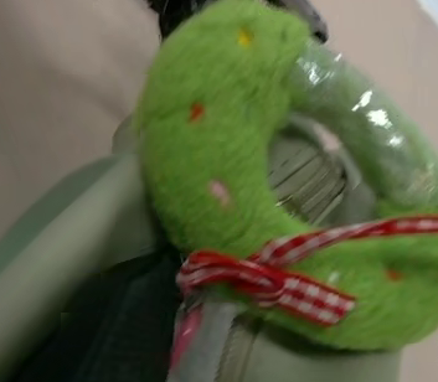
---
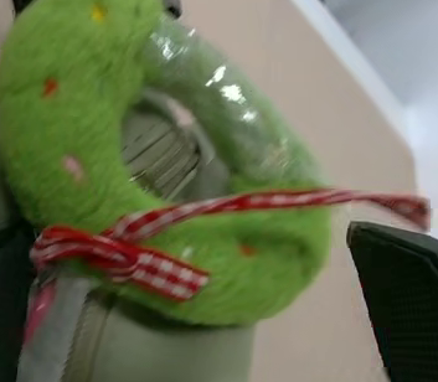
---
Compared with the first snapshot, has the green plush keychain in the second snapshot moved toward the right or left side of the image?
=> left
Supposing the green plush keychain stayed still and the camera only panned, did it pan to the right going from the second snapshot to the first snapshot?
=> no
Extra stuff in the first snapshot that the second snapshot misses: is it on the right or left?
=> left
